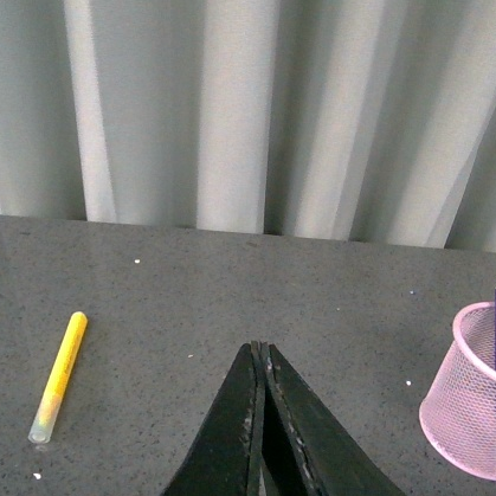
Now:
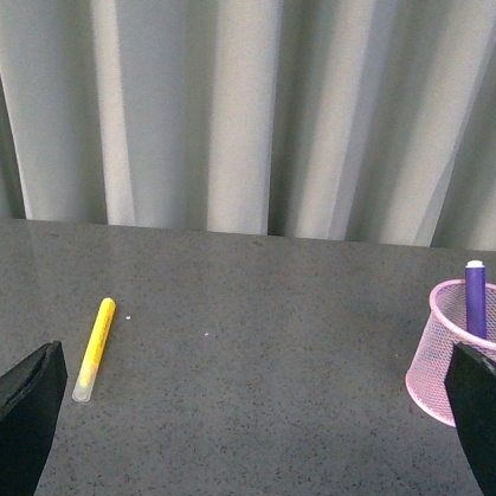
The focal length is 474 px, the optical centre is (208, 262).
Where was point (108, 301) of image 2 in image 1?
[78, 315]
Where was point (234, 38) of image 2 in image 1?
[226, 10]
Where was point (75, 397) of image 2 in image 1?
[32, 437]
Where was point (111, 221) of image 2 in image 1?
[90, 217]
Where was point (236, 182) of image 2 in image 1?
[228, 176]
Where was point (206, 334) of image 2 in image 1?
[190, 356]
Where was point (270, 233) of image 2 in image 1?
[266, 232]
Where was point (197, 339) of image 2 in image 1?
[179, 362]
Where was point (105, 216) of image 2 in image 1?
[84, 210]
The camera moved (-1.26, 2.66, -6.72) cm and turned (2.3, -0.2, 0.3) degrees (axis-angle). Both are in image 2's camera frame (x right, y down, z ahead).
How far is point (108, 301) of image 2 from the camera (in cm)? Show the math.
Match in image 1: (78, 315)
Lens distortion: small
Corrected for the turn = (78, 315) rotated by (-2.3, 0.2, -0.3) degrees = (79, 335)
Shift in y = 335 - 301 = 34 px
Pixels from centre = 335 - 262 = 73 px
Depth = (focal length * move down - pixels from centre * move ahead) / shift = (474 * 2.66 - 73 * (-6.72)) / 34 = (1260.84 - (-490.56)) / 34 = 1751.4 / 34 = 51.5 cm
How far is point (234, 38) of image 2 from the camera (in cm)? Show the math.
Match in image 1: (226, 10)
Lens distortion: small
Corrected for the turn = (226, 10) rotated by (-2.3, 0.2, -0.3) degrees = (226, 34)
Shift in x = 226 - 234 = -8 px, too small to triangulate
Estimated depth ~ 53.7 cm
